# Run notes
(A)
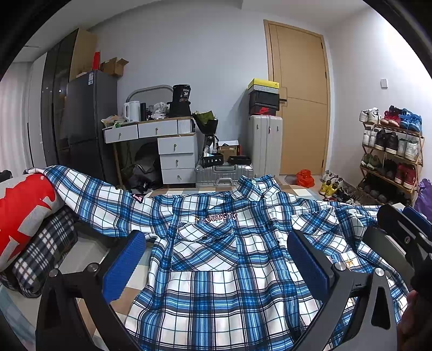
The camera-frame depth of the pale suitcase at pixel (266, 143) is 1.30 m.
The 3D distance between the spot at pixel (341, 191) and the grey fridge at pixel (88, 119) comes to 2.41 m.
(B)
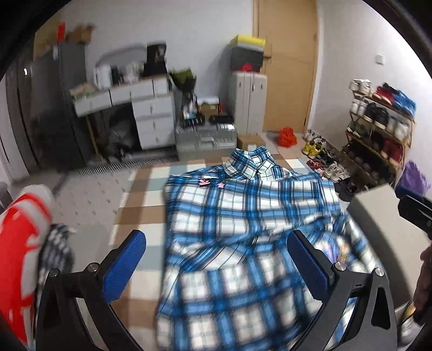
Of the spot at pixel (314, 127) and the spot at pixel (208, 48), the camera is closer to the spot at pixel (208, 48).
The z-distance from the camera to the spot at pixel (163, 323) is 0.23 m.
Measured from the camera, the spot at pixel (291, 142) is 1.53 m away.
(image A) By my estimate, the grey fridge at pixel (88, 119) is 1.14 m from the camera.
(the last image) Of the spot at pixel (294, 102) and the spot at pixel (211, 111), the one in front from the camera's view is the spot at pixel (211, 111).
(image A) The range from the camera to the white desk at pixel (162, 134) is 1.29 m.
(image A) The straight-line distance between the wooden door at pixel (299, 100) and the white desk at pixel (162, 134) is 1.49 m.
